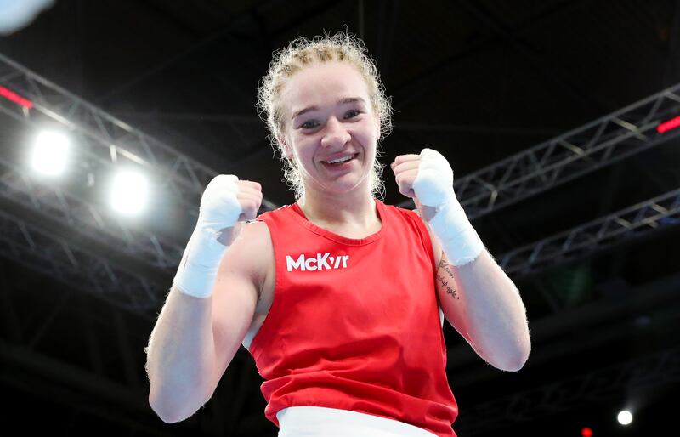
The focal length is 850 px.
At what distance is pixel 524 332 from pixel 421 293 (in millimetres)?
238

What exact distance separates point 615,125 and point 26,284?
716cm

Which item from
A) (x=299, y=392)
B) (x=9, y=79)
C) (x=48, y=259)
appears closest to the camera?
(x=299, y=392)

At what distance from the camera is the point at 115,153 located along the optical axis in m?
7.62

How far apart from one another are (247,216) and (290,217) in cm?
33

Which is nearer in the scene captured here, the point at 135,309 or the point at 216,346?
the point at 216,346

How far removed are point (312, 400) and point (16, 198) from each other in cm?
676

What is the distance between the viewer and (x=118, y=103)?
8062 millimetres

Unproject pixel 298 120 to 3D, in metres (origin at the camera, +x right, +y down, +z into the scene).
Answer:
(-0.09, -0.22, 1.93)

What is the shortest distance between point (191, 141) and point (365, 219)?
6.80 metres

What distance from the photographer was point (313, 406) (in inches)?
66.3

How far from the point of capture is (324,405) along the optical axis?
1678 millimetres

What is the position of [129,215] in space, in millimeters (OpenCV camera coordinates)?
(-2002, -28, 8086)

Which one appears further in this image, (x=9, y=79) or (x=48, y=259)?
(x=48, y=259)

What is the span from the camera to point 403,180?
1.79m

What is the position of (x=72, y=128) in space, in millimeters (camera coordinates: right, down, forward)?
(-2277, -764, 7238)

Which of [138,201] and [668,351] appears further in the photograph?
[668,351]

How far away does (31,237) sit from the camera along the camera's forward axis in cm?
967

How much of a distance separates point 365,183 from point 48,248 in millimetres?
7633

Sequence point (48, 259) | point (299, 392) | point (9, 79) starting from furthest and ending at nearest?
point (48, 259)
point (9, 79)
point (299, 392)

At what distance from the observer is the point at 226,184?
1.67 m

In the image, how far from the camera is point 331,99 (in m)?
1.91

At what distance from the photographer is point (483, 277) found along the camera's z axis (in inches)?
70.0
